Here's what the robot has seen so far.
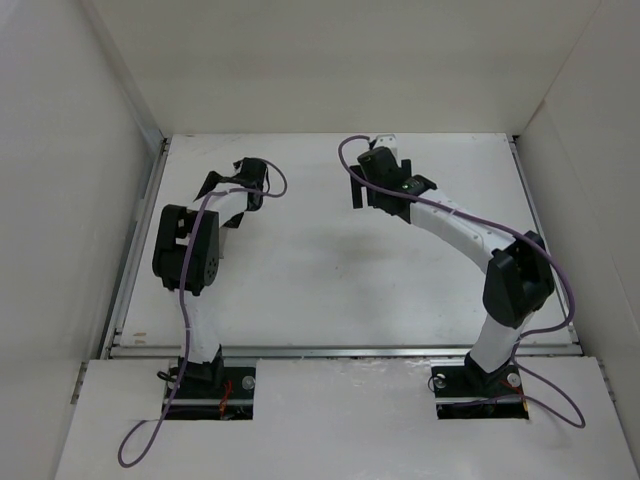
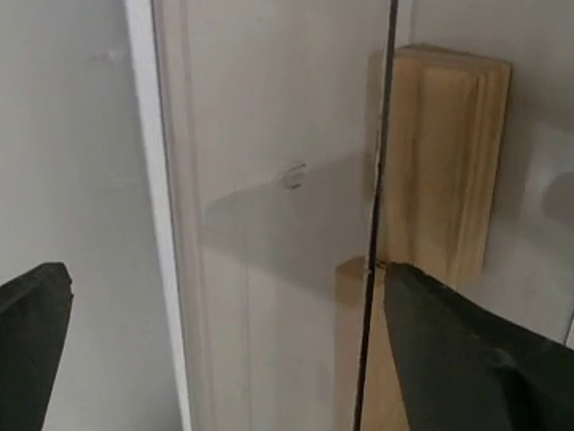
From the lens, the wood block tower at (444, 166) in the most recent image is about 163 mm away.
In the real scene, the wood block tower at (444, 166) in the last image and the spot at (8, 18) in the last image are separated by 269 mm, point to point.
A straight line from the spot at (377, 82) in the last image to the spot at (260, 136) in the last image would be 69 mm long.
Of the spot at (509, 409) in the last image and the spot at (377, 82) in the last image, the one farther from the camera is the spot at (377, 82) in the last image.
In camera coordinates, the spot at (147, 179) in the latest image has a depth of 422 mm.
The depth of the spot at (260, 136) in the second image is 239 mm.
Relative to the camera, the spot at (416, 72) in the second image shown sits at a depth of 161 mm.
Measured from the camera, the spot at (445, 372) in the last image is 107 mm away.
